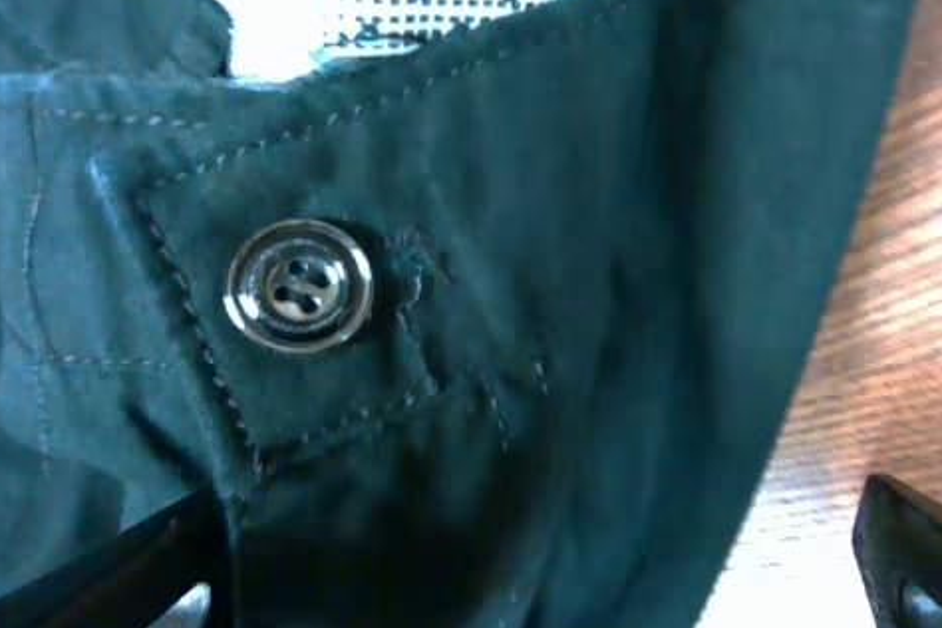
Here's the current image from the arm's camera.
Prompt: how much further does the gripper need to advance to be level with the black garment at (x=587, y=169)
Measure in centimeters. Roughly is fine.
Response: 2

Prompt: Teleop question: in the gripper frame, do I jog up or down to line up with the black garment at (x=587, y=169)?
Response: up

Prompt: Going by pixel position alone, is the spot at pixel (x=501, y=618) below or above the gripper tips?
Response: below

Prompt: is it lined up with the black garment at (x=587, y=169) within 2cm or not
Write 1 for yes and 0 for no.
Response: 0

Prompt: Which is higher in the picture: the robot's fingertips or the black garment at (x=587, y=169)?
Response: the black garment at (x=587, y=169)

